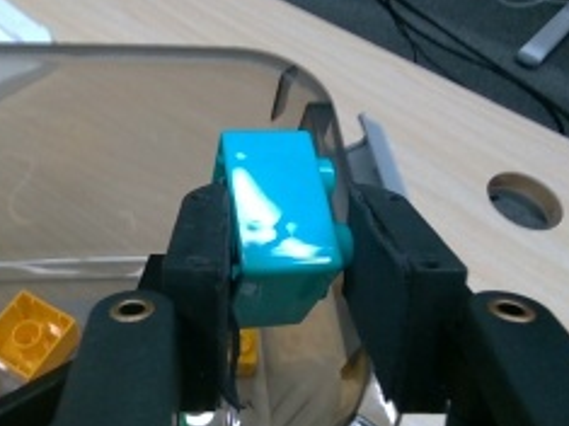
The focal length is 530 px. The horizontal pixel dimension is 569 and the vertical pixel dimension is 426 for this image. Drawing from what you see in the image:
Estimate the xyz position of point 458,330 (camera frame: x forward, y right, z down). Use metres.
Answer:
(0.073, 0.023, 0.016)

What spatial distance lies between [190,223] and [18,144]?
18.0 cm

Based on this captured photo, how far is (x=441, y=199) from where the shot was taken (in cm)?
35.5

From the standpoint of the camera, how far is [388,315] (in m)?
0.081

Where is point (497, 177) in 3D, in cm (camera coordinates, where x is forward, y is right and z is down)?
(37.9, 14.8, -2.5)

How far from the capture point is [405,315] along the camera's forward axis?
7.5 centimetres

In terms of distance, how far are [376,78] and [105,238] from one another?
25.6cm

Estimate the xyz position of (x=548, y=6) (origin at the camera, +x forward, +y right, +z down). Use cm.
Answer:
(184.3, 90.2, -71.3)

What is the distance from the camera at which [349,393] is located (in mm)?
126

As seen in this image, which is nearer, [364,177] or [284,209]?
[284,209]

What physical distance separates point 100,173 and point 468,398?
211 mm

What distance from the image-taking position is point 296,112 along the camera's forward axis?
8.22 inches

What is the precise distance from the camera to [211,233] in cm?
8.1

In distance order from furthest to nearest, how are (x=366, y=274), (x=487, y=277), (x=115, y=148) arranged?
(x=487, y=277) > (x=115, y=148) > (x=366, y=274)

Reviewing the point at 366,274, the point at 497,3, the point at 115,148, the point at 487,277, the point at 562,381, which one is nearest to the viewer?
the point at 562,381

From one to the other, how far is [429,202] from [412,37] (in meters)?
1.404

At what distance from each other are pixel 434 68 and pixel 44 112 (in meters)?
1.470

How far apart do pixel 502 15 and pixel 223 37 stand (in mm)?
1615

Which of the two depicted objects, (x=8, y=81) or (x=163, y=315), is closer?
(x=163, y=315)

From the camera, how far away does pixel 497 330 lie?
67 mm

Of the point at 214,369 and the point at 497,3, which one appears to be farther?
the point at 497,3

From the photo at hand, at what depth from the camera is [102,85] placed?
0.211 metres

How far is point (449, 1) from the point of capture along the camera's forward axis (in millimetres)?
1780
